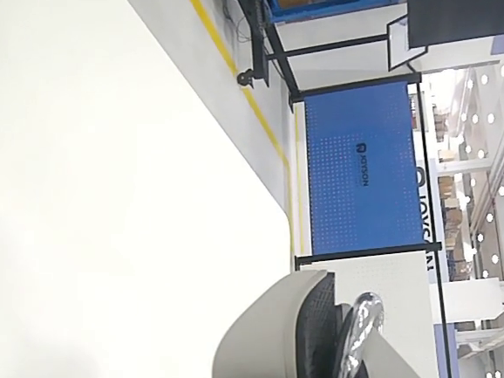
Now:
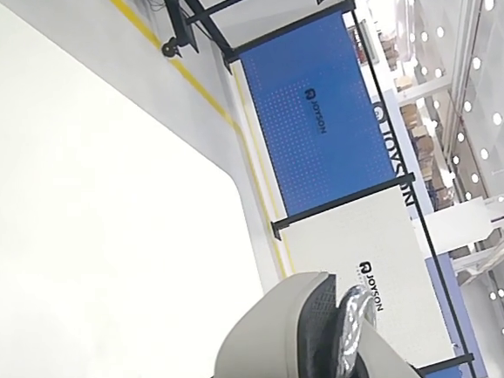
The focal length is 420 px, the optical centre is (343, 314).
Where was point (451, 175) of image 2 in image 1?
[473, 250]
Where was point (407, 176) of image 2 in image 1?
[434, 244]
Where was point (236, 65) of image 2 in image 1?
[299, 106]
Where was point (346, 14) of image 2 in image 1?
[411, 85]
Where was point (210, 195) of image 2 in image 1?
[270, 229]
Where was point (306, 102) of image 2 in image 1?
[355, 154]
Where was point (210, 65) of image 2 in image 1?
[276, 100]
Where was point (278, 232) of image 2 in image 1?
[300, 267]
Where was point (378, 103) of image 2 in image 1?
[420, 168]
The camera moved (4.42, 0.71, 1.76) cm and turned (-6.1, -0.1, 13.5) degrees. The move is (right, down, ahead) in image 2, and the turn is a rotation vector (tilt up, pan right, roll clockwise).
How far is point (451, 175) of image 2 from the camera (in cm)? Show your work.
In image 1: (473, 250)
Lens distortion: small
With the camera's turn undone = (473, 250) rotated by (6.1, 0.1, -13.5) degrees = (453, 174)
Shift in x = 453 - 451 = 2 px, too small to triangulate
Depth by eye ≈ 614.4 cm
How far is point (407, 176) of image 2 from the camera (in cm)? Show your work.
In image 1: (434, 244)
Lens distortion: small
With the camera's turn undone = (434, 244) rotated by (6.1, 0.1, -13.5) degrees = (412, 177)
Shift in x = 412 - 407 = 5 px, too small to triangulate
Depth by eye ≈ 302.0 cm
